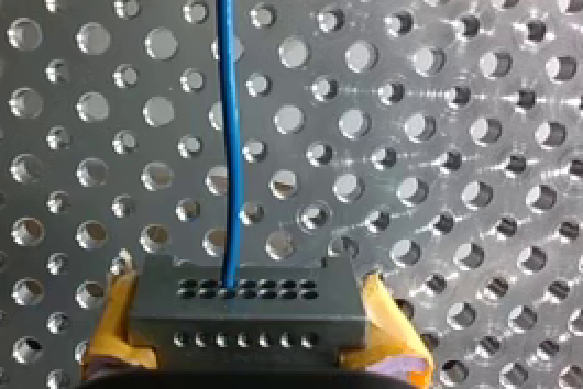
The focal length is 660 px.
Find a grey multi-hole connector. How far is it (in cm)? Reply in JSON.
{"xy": [278, 324], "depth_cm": 11.2}
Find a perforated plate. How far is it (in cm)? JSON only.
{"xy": [469, 67], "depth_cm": 20.0}
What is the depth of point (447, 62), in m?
0.200
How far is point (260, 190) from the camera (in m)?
0.207
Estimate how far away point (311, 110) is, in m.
0.202
